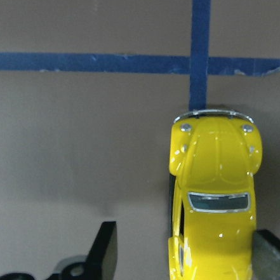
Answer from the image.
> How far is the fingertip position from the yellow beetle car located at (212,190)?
1.4 inches
